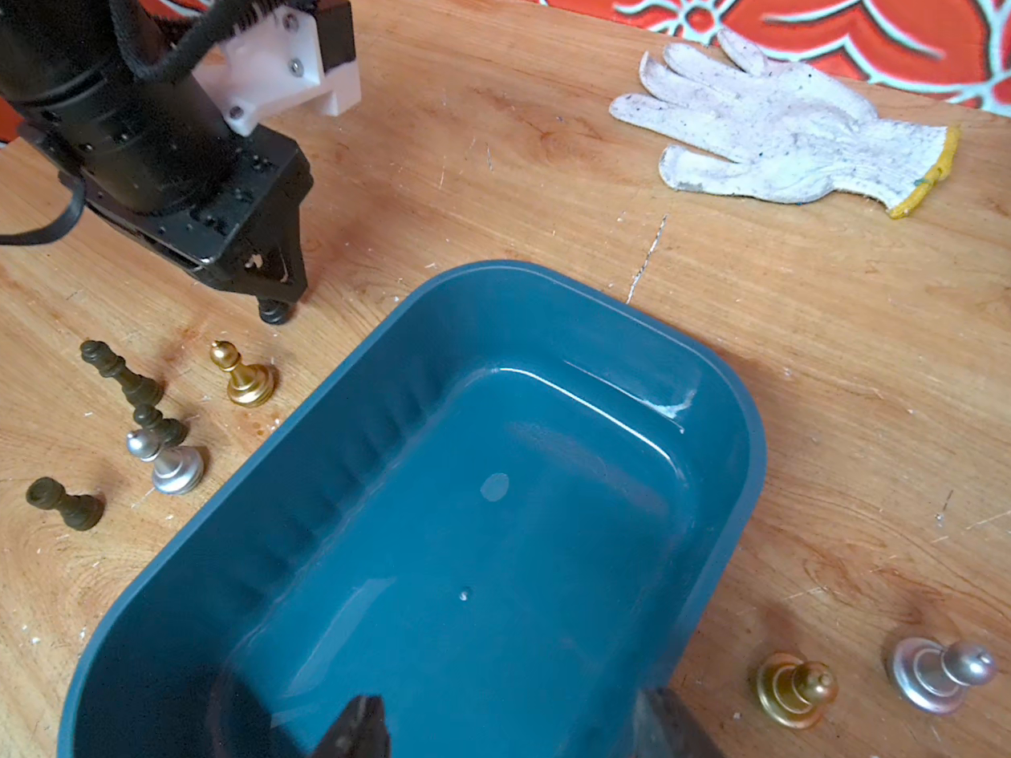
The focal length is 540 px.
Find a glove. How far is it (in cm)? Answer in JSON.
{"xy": [797, 135], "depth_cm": 35.7}
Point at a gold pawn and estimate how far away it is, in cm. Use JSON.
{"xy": [251, 379], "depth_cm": 30.8}
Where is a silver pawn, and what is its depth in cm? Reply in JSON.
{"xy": [936, 670], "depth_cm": 20.0}
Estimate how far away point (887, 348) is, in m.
0.29
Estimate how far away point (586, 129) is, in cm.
40.8
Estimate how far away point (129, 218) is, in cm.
23.6
